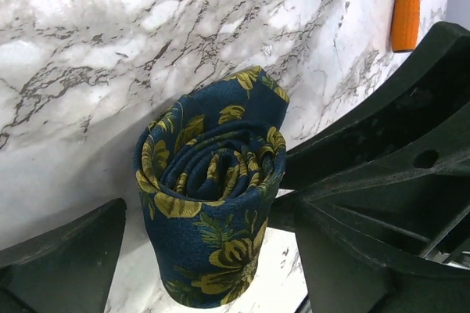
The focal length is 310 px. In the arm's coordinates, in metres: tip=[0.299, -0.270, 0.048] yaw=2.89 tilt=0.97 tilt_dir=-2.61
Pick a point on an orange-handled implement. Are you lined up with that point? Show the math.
Orange-handled implement: pixel (406, 11)
Spot straight below the gripper: (208, 206)
Gap right in the picture ≈ 0.314 m
Gap up in the picture ≈ 0.140 m
Picture right, in the arm's axes = (cos(yaw), sin(yaw)) = (cos(2.89), sin(2.89)) = (-0.969, 0.249)
Picture up, in the arm's axes = (-sin(yaw), cos(yaw)) = (-0.249, -0.969)
Move = gap right · picture right + gap up · picture up = 0.314 · (-0.969, 0.249) + 0.140 · (-0.249, -0.969) = (-0.339, -0.057) m
New position = tip + move = (0.299, -0.270) + (-0.339, -0.057) = (-0.040, -0.327) m
Length of the move = √((-0.339)² + (-0.057)²) = 0.344 m
Lined up (within 0.02 m)? 0.344 ≥ 0.02, so no
